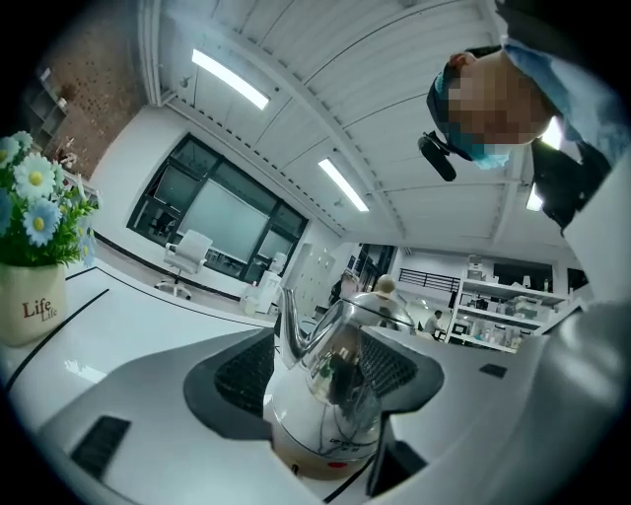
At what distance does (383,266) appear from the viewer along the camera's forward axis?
603.9 centimetres

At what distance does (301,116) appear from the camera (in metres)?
1.587

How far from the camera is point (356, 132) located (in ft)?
5.122

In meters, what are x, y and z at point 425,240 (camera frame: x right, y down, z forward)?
(2.322, -0.324, 2.837)

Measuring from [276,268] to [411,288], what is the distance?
587.8 cm

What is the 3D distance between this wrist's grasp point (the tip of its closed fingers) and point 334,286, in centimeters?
446.7

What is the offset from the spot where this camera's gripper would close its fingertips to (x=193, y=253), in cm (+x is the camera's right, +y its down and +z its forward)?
(-183.4, -6.8, 169.6)

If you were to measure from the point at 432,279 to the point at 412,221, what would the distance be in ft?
14.317

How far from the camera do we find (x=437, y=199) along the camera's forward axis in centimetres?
192.7

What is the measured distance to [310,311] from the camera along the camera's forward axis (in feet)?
11.756

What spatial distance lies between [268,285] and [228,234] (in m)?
1.431

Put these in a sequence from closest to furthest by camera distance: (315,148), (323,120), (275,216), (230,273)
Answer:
(323,120), (315,148), (230,273), (275,216)

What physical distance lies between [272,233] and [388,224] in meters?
2.790

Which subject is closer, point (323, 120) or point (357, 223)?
point (323, 120)

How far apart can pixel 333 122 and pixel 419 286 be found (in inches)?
262.75

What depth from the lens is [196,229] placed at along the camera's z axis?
246.6 cm

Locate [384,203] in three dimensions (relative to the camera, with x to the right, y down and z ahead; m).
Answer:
(1.149, -0.905, 2.426)

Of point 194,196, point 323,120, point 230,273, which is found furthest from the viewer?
point 230,273

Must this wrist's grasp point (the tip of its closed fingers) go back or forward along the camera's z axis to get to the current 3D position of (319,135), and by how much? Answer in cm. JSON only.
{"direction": "forward", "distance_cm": 169.6}

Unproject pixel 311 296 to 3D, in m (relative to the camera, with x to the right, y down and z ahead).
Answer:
(-0.186, 1.011, 3.547)

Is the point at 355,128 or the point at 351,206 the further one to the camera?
the point at 351,206

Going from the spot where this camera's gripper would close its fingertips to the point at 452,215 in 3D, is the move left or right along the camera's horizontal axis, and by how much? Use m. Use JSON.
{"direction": "right", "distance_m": 2.284}

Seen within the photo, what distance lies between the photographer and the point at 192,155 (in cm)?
215.5

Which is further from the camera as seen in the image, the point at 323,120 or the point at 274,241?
the point at 274,241

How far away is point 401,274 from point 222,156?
25.368 ft

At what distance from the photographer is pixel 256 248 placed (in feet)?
10.917

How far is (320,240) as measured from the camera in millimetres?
4187
